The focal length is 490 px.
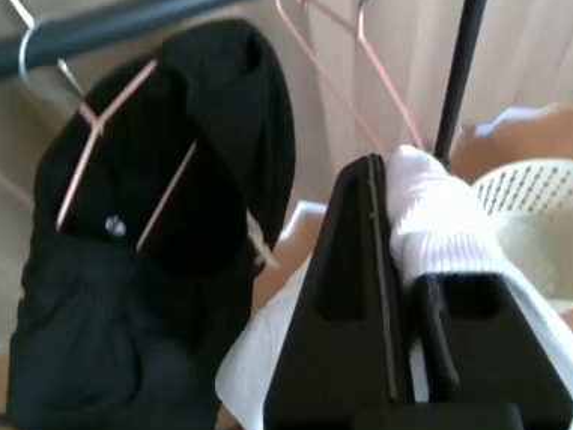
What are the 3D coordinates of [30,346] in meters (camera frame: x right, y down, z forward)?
(-0.188, 0.097, 0.395)

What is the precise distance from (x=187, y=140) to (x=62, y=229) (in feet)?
0.55

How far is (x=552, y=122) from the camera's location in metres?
1.62

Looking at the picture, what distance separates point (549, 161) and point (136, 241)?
1.10 metres

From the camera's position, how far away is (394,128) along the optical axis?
1.35m

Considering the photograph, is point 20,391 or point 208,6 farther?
point 20,391

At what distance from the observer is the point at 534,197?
1341 mm

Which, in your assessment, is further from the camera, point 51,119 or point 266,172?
point 51,119

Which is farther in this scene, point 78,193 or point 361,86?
point 361,86

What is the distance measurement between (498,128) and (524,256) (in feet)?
1.63

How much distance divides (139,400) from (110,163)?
0.713 feet

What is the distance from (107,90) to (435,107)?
3.644 ft

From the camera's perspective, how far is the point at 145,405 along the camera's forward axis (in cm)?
48.8

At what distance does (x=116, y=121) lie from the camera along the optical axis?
16.57 inches

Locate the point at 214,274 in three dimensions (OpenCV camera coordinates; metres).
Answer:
(-0.075, 0.062, 0.541)

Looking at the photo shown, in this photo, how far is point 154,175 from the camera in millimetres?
499

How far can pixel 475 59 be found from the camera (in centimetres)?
122.1

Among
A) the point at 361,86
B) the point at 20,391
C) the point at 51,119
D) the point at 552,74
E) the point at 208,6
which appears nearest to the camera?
the point at 208,6

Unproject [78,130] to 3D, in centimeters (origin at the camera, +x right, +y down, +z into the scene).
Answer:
(-15.6, -6.5, 39.4)

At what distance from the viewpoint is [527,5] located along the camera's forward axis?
1.10 meters

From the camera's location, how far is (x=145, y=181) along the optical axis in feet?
1.61

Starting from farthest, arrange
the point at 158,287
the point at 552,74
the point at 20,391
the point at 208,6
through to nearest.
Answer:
the point at 552,74 > the point at 158,287 > the point at 20,391 > the point at 208,6

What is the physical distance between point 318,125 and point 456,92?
682 mm
